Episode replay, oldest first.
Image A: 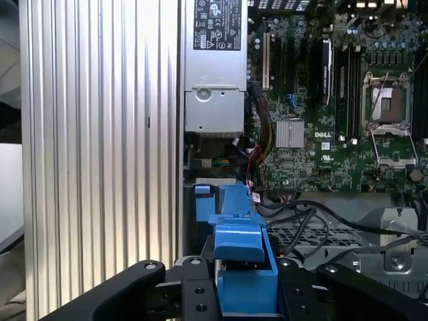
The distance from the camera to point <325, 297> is 97mm.
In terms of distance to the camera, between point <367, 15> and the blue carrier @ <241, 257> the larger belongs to point <367, 15>.
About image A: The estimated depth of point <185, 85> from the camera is 276mm.
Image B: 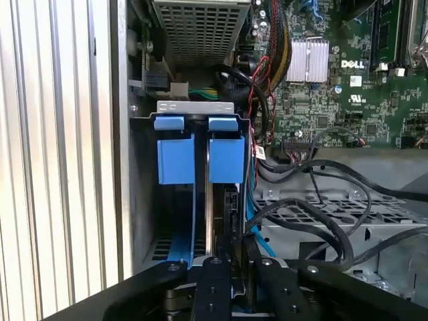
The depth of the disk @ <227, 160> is 156mm.
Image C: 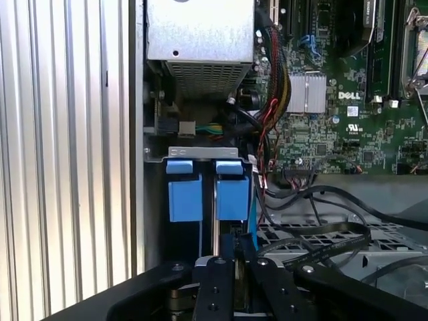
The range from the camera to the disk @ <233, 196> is 171mm.
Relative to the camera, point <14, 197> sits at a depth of 308mm.
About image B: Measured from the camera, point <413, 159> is 321mm away.
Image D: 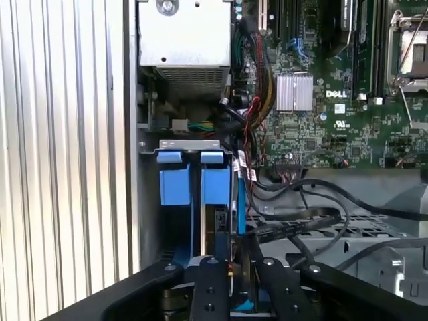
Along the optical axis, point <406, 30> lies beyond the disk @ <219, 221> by 118mm.
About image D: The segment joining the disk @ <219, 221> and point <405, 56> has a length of 316mm.
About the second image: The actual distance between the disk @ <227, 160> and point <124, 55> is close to 78mm.
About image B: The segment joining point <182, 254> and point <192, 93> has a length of 127mm.
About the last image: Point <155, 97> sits 209mm from the camera.
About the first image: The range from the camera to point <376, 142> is 426mm.
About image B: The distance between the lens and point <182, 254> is 206mm.
